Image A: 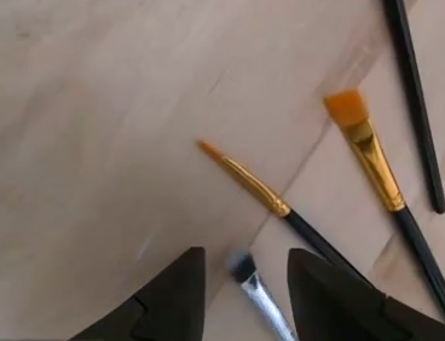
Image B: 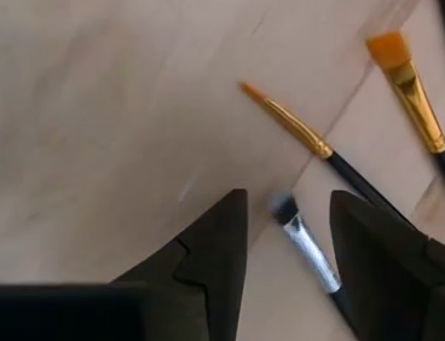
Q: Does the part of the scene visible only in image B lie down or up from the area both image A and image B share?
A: down
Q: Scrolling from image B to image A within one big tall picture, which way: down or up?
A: up
